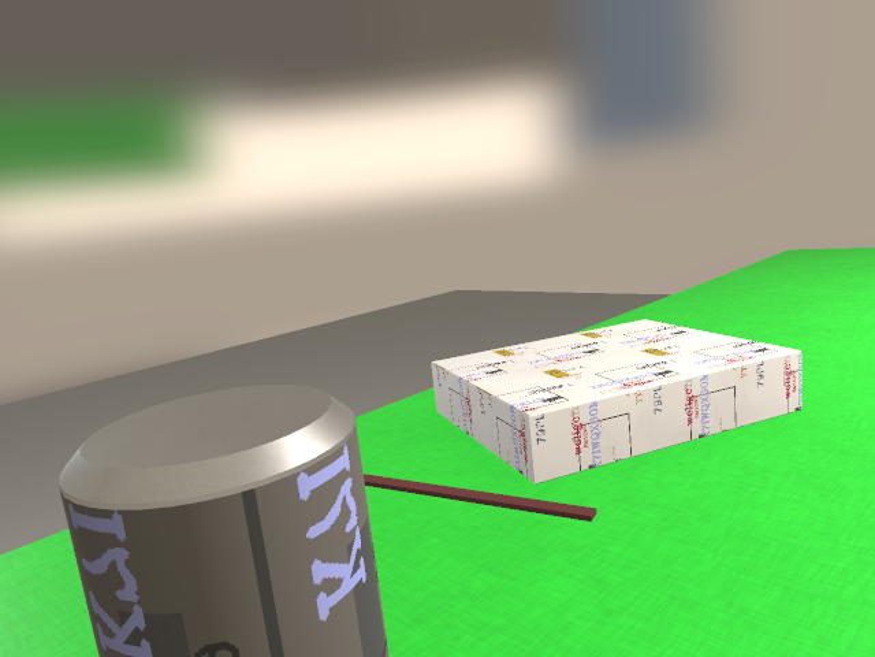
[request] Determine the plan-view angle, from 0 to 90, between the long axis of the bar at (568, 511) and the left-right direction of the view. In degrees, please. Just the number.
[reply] 31
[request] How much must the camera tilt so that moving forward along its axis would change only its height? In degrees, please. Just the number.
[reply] 79
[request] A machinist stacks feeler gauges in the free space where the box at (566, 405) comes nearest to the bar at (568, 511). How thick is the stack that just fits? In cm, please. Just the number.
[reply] 2
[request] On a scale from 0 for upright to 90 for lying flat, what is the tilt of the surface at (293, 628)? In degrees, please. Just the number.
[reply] 0
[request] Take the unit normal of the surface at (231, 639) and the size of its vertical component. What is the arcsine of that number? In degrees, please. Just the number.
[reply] 0
